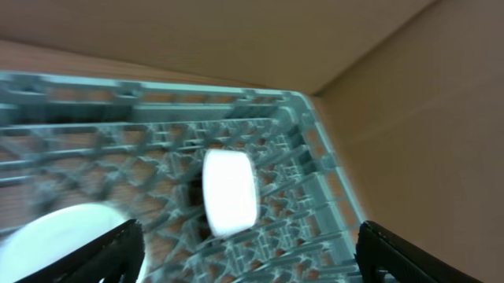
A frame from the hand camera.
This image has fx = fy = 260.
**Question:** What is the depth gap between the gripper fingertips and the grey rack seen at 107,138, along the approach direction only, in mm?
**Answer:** That'd be 235 millimeters.

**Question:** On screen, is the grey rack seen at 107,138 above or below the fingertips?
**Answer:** The grey rack seen at 107,138 appears above the fingertips in the image.

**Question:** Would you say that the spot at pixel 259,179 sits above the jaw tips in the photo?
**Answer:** Yes.

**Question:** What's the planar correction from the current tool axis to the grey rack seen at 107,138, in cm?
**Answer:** The gripper should go 19.1 centimeters to the left and 6.7 centimeters down.

